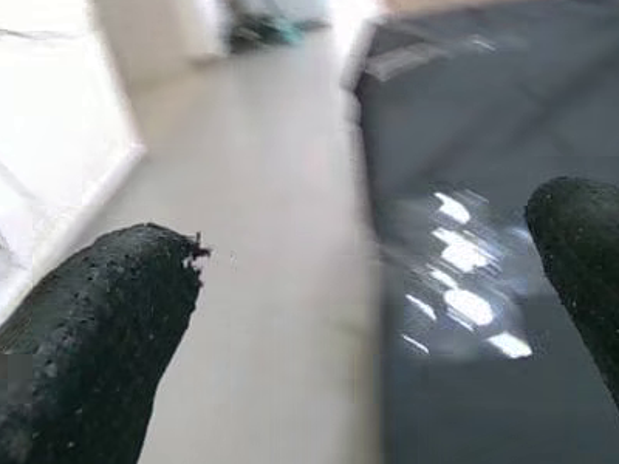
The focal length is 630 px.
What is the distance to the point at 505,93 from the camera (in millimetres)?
568

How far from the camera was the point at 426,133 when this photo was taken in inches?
20.93

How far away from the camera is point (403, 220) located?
0.430 metres

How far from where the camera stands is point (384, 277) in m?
0.381

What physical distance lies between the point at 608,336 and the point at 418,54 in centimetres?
67.2

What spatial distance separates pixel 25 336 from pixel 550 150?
454 mm

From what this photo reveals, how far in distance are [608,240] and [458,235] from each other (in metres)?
0.326

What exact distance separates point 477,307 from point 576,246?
0.262 m

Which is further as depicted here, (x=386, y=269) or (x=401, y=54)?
(x=401, y=54)

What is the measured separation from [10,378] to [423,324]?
29.3cm

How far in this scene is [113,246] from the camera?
8.8 centimetres

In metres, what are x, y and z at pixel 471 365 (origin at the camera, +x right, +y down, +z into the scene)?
(0.078, 0.065, 0.306)

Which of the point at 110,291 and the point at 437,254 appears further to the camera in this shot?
the point at 437,254

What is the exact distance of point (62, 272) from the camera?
81 millimetres

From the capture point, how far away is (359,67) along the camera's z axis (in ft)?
2.394

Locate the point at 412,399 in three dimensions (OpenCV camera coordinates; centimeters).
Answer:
(4.8, 7.8, 29.6)

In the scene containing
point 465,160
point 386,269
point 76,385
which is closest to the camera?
point 76,385

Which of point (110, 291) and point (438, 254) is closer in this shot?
point (110, 291)

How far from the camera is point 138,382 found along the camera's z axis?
8.3 centimetres

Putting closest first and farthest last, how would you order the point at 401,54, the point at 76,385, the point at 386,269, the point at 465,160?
the point at 76,385, the point at 386,269, the point at 465,160, the point at 401,54

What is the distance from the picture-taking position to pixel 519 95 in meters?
0.558

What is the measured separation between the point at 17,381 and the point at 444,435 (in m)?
0.239

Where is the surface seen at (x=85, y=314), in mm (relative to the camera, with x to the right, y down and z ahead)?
(-25, 9, 73)
